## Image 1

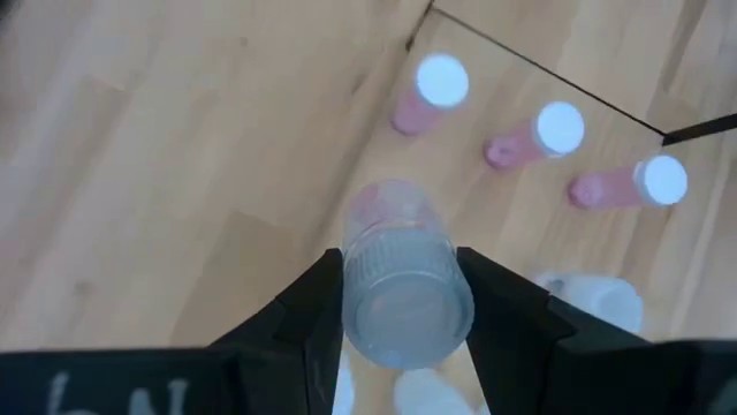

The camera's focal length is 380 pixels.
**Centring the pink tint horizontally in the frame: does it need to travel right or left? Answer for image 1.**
left

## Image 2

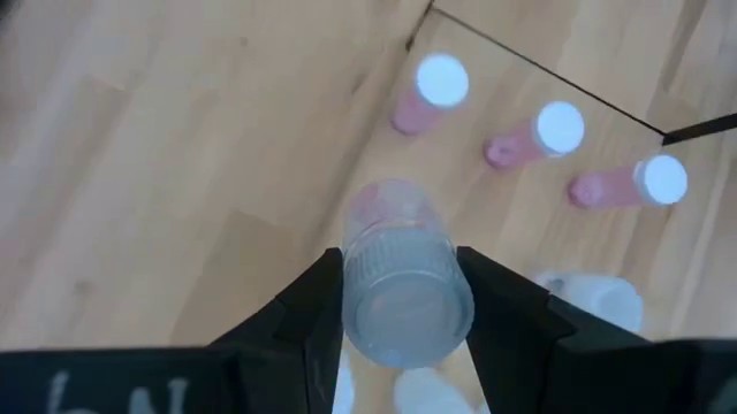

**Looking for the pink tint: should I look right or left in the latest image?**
right

